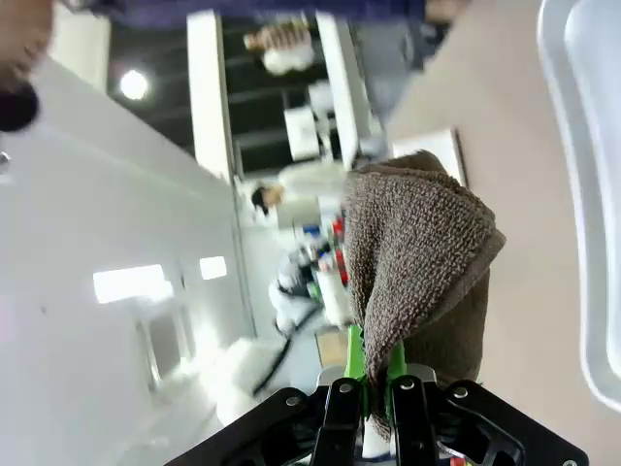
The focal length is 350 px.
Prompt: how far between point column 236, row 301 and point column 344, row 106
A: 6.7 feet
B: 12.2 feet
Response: B: 12.2 feet

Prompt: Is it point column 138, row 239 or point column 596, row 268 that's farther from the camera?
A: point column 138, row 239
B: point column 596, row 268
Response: A: point column 138, row 239

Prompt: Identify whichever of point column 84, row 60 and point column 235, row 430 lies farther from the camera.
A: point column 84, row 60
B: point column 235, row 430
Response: A: point column 84, row 60

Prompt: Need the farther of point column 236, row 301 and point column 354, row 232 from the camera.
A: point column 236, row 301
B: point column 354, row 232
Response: A: point column 236, row 301

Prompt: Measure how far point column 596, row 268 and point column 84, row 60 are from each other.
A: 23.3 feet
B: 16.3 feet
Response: B: 16.3 feet

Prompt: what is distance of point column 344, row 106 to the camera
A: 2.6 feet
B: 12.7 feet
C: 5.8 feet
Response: C: 5.8 feet

